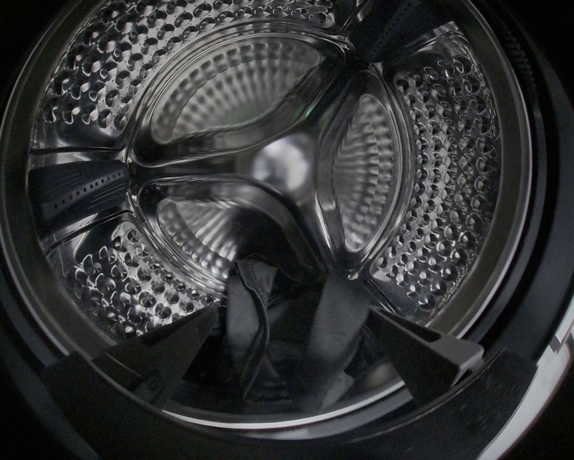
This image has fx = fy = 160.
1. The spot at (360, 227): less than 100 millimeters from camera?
Nope.
